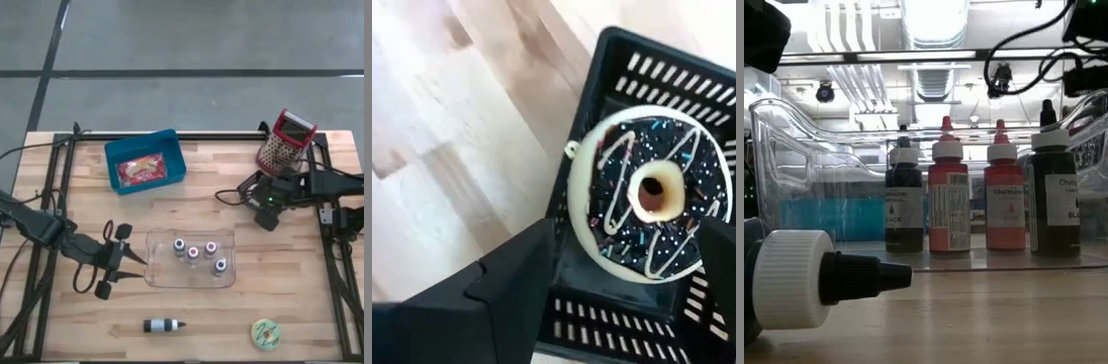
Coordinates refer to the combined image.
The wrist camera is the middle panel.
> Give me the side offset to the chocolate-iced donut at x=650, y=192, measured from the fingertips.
12 millimetres to the right
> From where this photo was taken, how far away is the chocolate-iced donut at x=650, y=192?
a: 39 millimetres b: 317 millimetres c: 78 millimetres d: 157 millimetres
d
